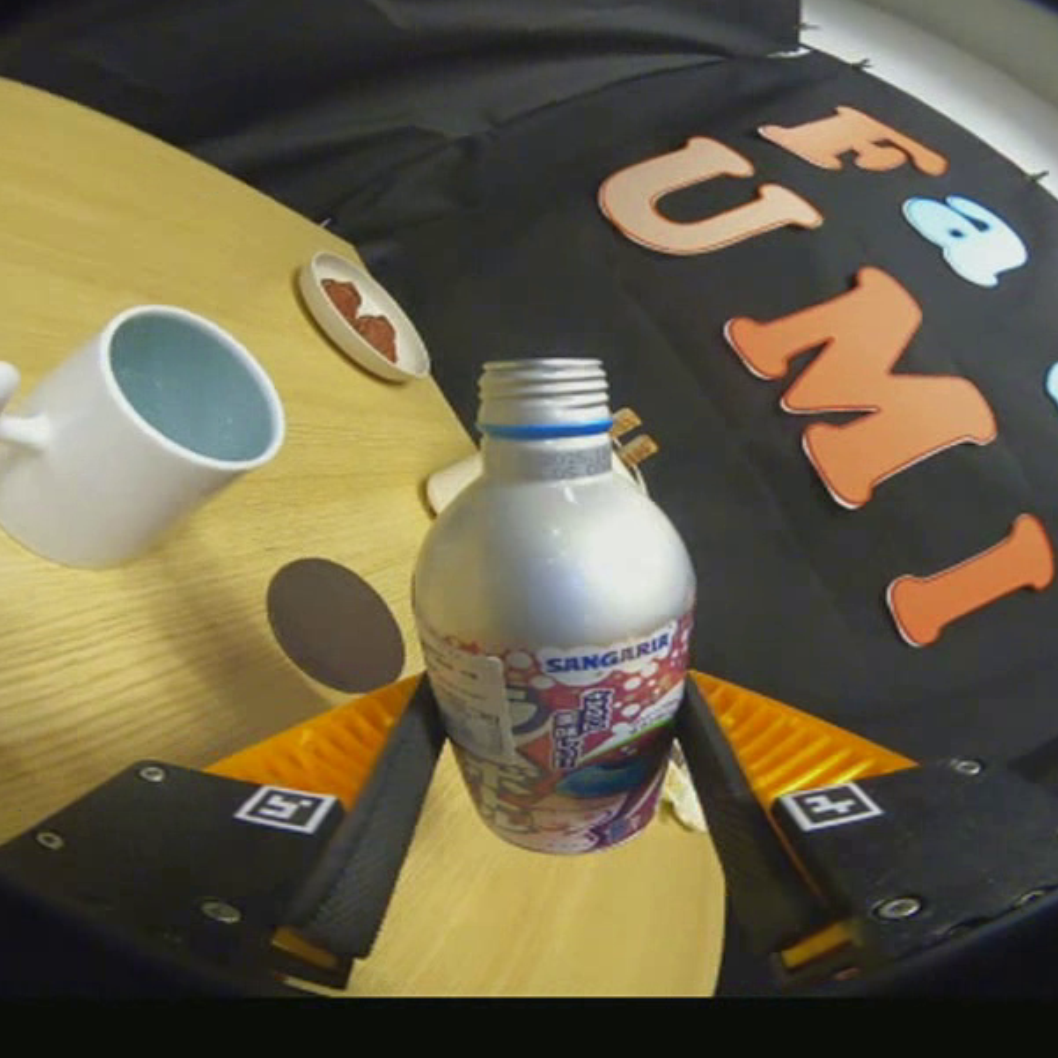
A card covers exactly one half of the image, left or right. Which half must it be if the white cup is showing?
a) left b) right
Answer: b)
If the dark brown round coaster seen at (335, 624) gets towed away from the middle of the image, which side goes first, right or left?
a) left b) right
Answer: a)
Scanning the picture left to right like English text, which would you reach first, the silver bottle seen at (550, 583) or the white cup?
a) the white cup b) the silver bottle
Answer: a)
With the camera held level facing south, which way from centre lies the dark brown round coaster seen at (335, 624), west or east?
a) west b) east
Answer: b)
